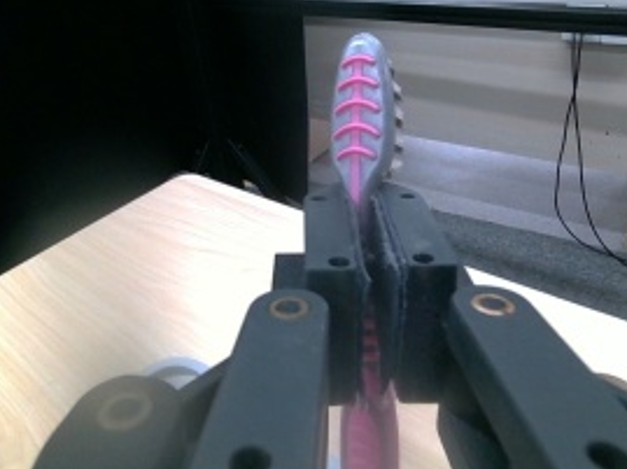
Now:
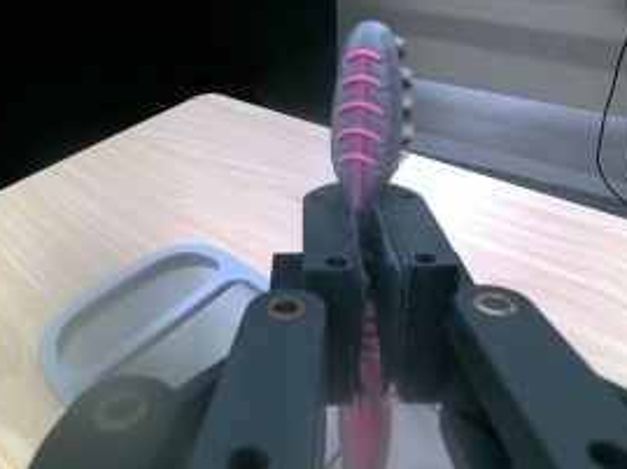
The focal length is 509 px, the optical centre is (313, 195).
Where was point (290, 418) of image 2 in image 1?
on the gripper
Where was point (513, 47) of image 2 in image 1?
[473, 103]
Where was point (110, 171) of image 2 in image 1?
[98, 257]
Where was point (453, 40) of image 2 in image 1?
[417, 96]
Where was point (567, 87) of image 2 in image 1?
[524, 139]
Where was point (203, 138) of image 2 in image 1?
[183, 221]
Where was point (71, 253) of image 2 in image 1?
[65, 341]
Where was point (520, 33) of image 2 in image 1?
[478, 90]
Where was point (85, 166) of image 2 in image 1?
[74, 252]
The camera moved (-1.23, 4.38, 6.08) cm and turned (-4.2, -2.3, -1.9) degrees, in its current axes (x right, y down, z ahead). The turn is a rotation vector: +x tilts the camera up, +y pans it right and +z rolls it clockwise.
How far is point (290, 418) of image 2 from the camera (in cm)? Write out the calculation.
Match in image 1: it moves with the camera, so can't triangulate
Depth by eye ≈ 5.1 cm
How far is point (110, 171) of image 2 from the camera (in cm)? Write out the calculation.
Match in image 1: (98, 257)
Lens distortion: small
With the camera's turn undone = (98, 257) rotated by (4.2, 2.3, 1.9) degrees = (122, 212)
Parallax in y = 212 − 171 = 41 px
Pixels from centre = 212 − 195 = 17 px
Depth = (focal length × move down − pixels from centre × move ahead) ÷ parallax = (509 × 4.38 − 17 × 6.08) ÷ 41 = (2229.42 − 103.36) ÷ 41 = 2126.06 ÷ 41 = 51.9 cm
